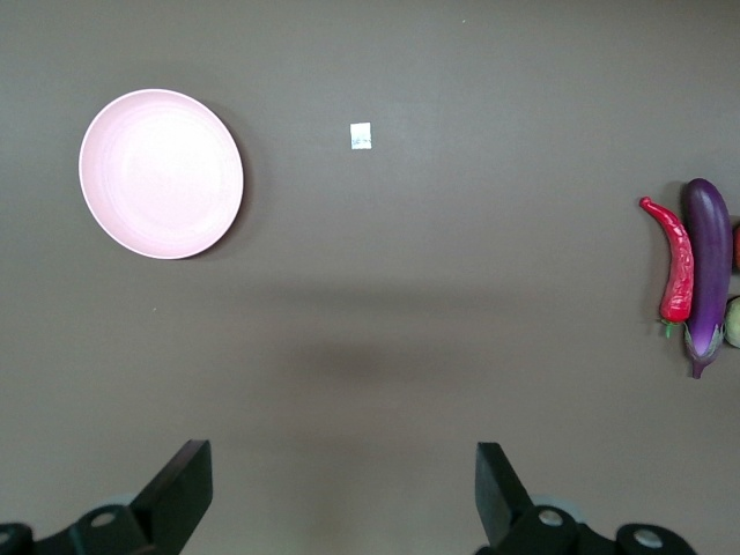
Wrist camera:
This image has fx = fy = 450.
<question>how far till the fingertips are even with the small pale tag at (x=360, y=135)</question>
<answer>399mm.</answer>
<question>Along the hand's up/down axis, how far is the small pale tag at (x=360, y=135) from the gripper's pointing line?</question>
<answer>Up: 206mm.</answer>
